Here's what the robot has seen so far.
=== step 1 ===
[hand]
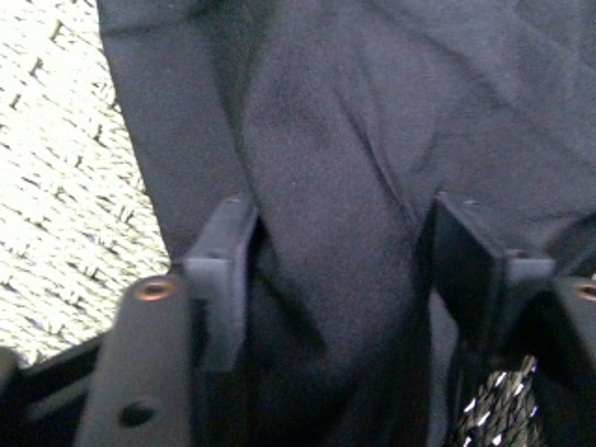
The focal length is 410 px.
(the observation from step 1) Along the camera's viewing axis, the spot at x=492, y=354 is 0.079 m out.
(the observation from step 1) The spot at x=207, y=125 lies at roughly 0.125 m from the camera.
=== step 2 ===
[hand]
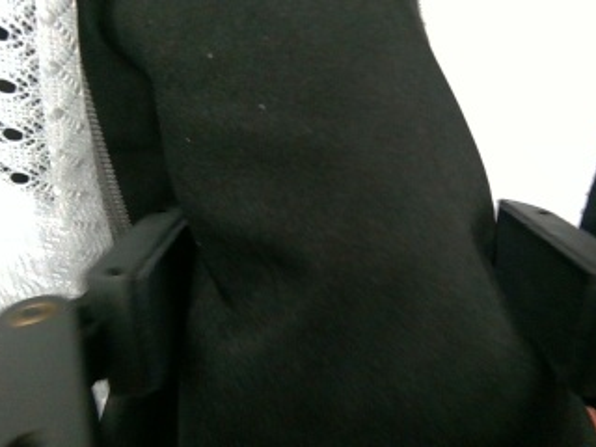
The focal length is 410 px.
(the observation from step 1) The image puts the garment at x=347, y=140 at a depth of 0.126 m.
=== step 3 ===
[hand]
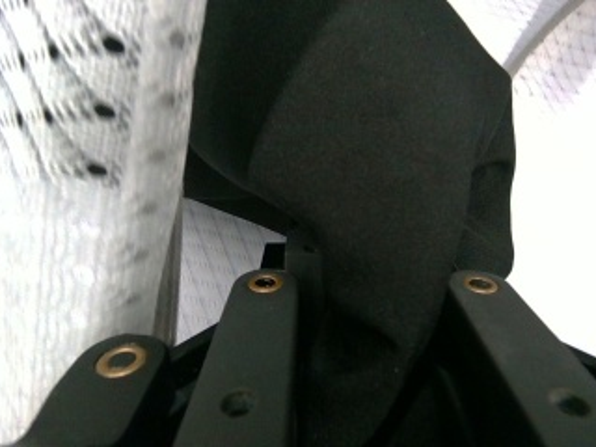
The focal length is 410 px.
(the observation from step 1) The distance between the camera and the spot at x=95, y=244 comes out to 0.141 m.
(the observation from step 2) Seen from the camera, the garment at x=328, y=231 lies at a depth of 0.075 m.
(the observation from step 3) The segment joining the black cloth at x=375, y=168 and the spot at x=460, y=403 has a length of 0.043 m.
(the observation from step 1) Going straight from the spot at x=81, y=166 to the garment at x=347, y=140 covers 0.088 m.
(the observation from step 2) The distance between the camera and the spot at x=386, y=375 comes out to 0.071 m.
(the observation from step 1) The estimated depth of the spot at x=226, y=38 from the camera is 0.119 m.
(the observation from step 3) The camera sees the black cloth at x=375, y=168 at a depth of 0.072 m.
